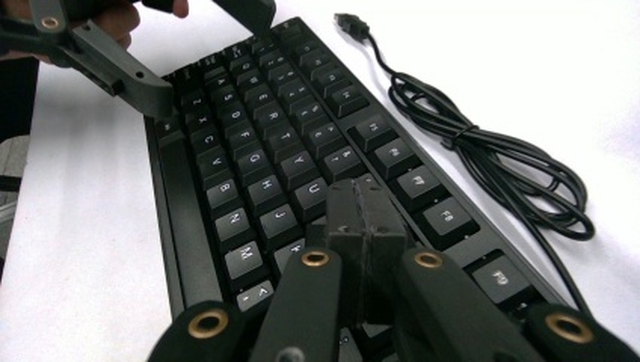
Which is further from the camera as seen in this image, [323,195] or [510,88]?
[510,88]

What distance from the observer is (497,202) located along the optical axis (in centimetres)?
14.9

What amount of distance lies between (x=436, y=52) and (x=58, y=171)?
267 millimetres

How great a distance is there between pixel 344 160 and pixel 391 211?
0.232ft

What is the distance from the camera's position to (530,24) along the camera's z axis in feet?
0.732

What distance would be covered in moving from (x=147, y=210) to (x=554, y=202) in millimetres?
203

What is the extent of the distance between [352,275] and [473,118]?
143 millimetres

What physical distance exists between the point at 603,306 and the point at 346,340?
96 millimetres

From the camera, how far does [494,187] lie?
0.148m

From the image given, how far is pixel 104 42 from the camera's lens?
0.439 feet

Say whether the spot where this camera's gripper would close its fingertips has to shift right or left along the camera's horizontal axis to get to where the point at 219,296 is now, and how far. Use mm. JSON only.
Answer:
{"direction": "left", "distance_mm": 48}

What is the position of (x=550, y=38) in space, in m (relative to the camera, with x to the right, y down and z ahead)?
(0.150, -0.093, 0.211)

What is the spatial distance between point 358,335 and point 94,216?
16.7cm

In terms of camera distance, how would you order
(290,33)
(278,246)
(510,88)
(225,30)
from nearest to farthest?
(278,246) < (510,88) < (290,33) < (225,30)

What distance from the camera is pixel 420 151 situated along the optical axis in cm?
15.1

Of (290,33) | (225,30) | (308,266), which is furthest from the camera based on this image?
(225,30)

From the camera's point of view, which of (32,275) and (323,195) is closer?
(323,195)

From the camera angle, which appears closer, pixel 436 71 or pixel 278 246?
pixel 278 246

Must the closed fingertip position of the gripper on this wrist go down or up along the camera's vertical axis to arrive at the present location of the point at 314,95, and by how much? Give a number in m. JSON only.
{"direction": "up", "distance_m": 0.056}

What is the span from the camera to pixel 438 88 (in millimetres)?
202

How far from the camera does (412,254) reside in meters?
0.072

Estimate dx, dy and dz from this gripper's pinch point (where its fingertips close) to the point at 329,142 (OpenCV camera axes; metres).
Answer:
(-0.004, -0.025, 0.049)

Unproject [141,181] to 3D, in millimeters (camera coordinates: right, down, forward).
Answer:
(-108, 0, 198)

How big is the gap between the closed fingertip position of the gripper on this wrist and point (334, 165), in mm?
43

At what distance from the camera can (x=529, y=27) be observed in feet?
0.726

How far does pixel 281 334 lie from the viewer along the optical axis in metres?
0.051

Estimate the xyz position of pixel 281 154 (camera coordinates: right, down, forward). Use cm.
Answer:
(-1.9, -1.3, 16.5)
